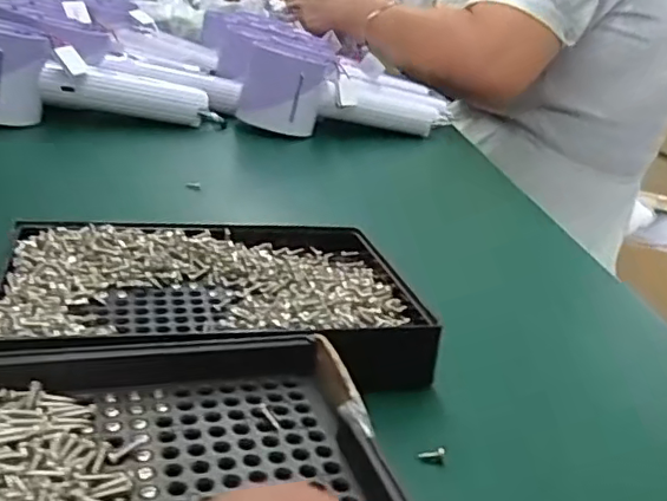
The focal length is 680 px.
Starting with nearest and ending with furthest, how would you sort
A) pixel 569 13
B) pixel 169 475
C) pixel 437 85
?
pixel 169 475, pixel 569 13, pixel 437 85

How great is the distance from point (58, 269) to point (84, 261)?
0.036ft

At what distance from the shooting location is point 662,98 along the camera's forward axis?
31.46 inches

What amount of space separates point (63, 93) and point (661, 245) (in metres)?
1.255

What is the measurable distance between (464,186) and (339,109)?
0.474 feet

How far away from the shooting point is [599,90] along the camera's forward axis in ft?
2.567

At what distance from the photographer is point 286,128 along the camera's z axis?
52.4 cm

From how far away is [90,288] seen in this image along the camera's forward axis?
22.8cm

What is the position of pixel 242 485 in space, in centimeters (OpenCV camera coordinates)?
(-2.1, 5.3, 15.5)

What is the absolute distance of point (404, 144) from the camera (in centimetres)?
58.5

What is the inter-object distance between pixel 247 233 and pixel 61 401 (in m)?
0.119

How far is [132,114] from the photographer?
495 millimetres

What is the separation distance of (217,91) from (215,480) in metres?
0.441

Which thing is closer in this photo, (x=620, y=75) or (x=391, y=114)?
(x=391, y=114)

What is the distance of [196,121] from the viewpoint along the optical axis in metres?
0.520

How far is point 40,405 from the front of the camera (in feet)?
0.548

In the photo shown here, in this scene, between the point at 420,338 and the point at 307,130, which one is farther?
the point at 307,130

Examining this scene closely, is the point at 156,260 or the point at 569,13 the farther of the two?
the point at 569,13

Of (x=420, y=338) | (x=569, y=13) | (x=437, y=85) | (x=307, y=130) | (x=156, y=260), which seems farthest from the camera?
(x=437, y=85)

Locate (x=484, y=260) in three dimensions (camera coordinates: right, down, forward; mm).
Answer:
(146, 10, 655)

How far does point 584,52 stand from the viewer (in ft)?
2.474

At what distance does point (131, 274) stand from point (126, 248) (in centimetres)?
1.3

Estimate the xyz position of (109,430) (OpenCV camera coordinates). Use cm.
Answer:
(-5.5, 4.4, 16.7)
